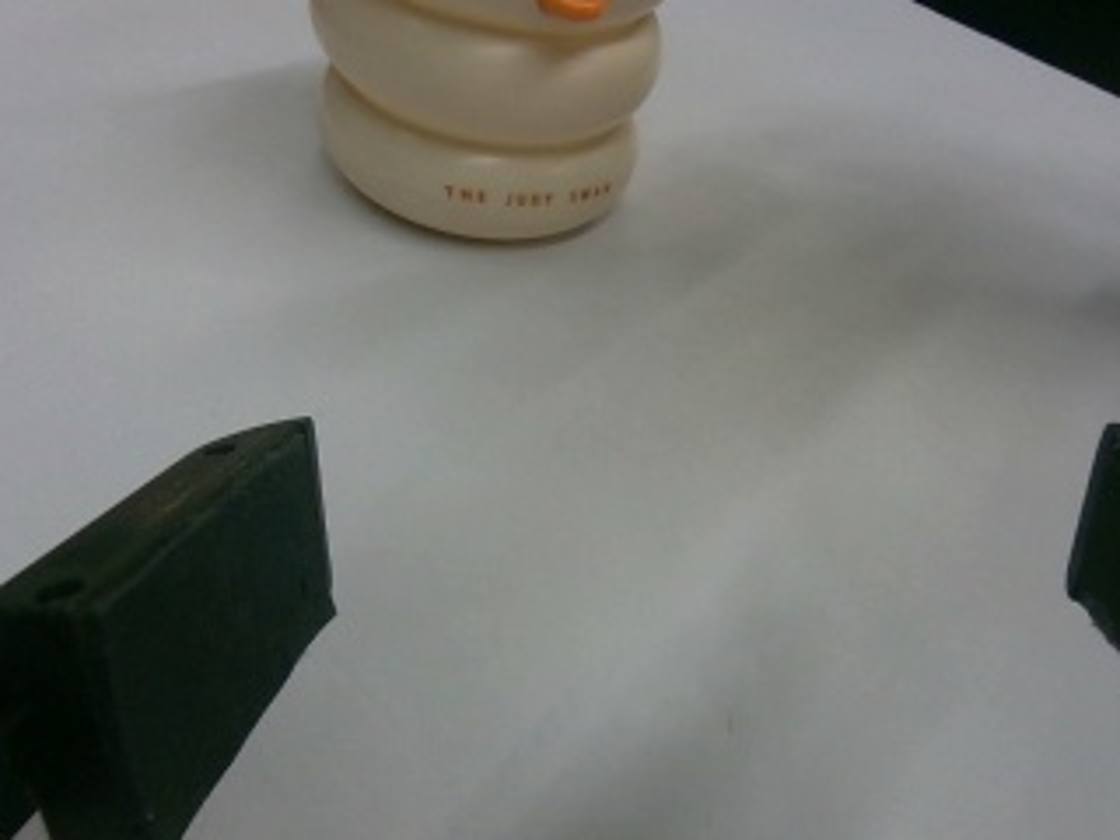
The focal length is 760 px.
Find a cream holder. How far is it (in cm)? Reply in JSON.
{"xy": [484, 92], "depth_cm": 19.7}
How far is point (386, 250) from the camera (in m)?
0.226
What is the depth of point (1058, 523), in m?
0.215
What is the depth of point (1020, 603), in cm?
19.2
